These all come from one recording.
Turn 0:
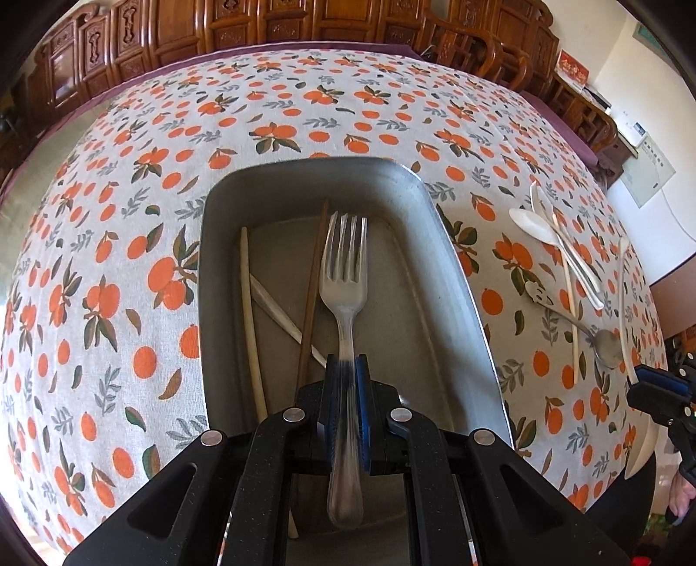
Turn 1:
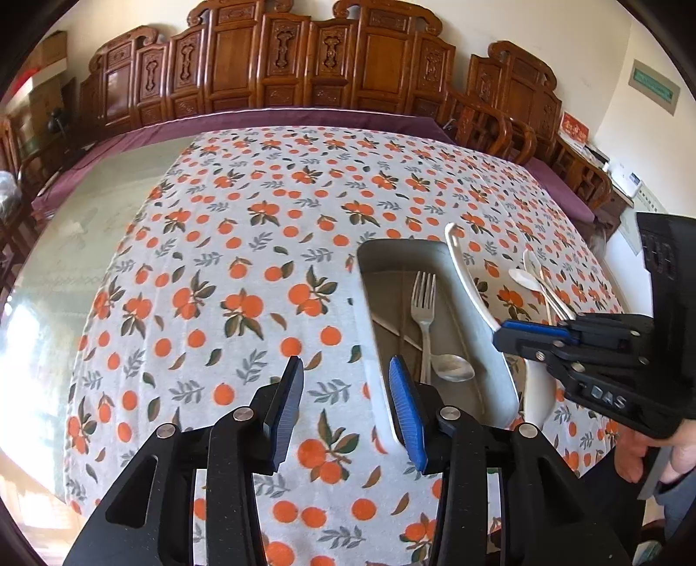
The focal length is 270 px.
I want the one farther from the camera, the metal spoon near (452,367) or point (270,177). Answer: Point (270,177)
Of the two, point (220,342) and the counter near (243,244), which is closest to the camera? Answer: Point (220,342)
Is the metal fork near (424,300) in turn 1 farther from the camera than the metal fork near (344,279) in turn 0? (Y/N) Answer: Y
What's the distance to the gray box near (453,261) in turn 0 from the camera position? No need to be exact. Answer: 0.13 metres
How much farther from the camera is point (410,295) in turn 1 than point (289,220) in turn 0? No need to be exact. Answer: 0.12 metres
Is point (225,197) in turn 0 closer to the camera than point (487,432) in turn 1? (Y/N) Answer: N
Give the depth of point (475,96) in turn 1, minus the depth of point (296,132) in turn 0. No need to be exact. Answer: 0.76 metres
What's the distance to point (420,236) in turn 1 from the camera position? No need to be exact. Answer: 0.37 metres
